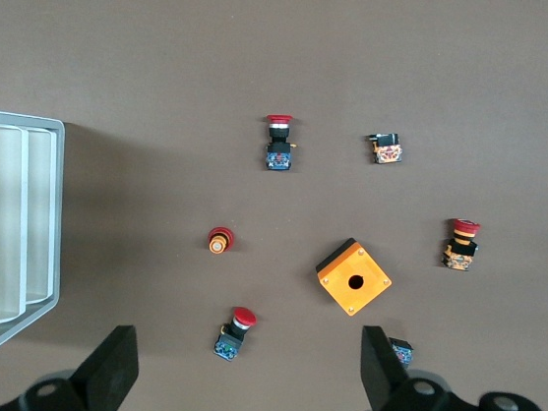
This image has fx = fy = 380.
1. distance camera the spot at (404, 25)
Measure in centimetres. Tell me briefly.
Roughly 54.6 cm from the viewpoint.
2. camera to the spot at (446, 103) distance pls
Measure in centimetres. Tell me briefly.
56.2 cm from the camera.
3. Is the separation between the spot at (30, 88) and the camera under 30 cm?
no
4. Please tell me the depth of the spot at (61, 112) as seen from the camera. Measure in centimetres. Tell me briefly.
The camera is 56.3 cm from the spot at (61, 112).
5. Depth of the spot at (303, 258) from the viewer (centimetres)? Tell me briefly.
It's 59.6 cm away.
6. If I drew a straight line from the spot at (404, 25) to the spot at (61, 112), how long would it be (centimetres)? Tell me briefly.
About 51.6 cm, straight-line.
